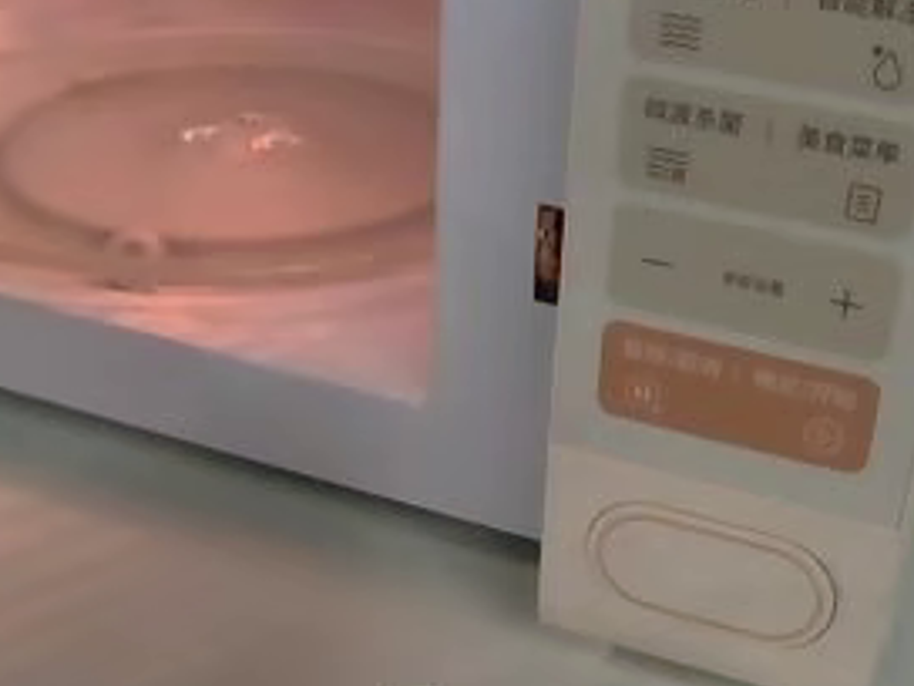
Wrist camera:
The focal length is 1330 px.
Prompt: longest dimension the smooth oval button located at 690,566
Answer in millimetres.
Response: That's around 56 millimetres.

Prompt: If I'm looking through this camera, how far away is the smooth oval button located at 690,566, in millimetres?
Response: 294 millimetres from the camera.

